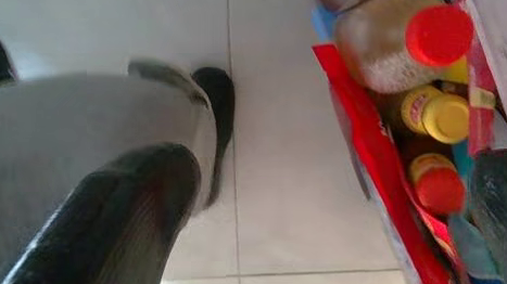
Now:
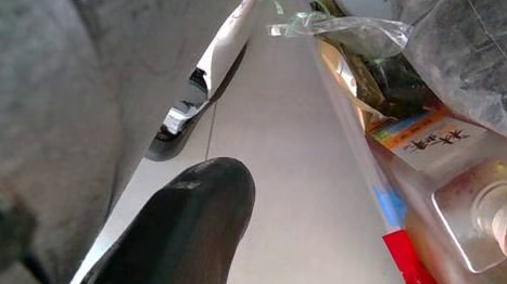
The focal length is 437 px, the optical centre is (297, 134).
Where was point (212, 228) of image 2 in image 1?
on the gripper
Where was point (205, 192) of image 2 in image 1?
on the gripper
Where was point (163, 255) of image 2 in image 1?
on the gripper
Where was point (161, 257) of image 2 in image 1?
on the gripper
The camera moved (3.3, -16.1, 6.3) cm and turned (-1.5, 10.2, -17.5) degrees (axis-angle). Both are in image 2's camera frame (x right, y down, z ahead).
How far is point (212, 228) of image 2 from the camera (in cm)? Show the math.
In image 1: it moves with the camera, so can't triangulate
Depth ≈ 7.7 cm
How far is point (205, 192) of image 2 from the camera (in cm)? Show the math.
In image 1: it moves with the camera, so can't triangulate
Depth ≈ 8.0 cm
